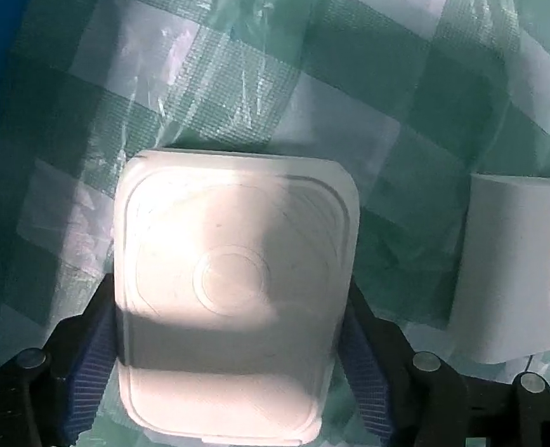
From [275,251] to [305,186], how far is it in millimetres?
18

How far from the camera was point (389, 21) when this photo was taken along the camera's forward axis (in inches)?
4.20

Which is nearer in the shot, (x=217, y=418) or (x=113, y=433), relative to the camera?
(x=217, y=418)

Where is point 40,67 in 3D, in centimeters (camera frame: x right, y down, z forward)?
(-7.3, -4.8, 10.0)

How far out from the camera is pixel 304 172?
0.095m

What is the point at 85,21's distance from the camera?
0.321 feet

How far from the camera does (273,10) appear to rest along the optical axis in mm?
103

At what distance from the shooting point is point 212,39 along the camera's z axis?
4.08 inches

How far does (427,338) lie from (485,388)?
0.057m

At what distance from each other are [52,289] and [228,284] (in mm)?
66

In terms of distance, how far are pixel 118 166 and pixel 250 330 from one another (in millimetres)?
61

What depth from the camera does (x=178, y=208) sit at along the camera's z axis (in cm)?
9.5

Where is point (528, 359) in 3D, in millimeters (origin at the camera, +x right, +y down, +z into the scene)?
(117, 64, 143)

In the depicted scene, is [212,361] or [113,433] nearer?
[212,361]

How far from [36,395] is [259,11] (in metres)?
0.116

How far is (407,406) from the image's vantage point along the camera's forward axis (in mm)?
72

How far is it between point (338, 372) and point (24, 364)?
102mm

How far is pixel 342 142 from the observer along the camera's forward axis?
0.114 m

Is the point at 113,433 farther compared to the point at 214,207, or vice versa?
the point at 113,433

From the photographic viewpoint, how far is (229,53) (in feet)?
0.345

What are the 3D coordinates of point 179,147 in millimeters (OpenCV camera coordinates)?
(-28, -22, 110)
